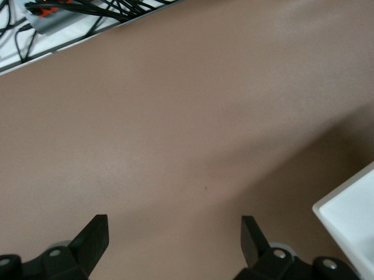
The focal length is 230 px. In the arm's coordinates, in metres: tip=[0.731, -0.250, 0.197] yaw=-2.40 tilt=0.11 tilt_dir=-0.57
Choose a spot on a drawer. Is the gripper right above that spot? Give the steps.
Drawer: pixel (350, 221)
Spot straight below the gripper: (186, 183)
Error right in the image ≈ 0.166 m
Error up in the image ≈ -0.018 m
Image right, in the arm's axes = (cos(yaw), sin(yaw)) = (cos(-2.40), sin(-2.40)) = (-0.737, -0.675)
Image up, in the arm's axes = (-sin(yaw), cos(yaw)) = (0.675, -0.737)
Move = error right * image right + error up * image up = 0.166 * (-0.737, -0.675) + (-0.018) * (0.675, -0.737) = (-0.134, -0.099) m
Goal = tip + move = (0.731, -0.250) + (-0.134, -0.099) = (0.597, -0.349) m
Distance to move = sqrt((-0.134)^2 + (-0.099)^2) = 0.167 m
Lined up (within 0.02 m)? 0.167 >= 0.02, so no
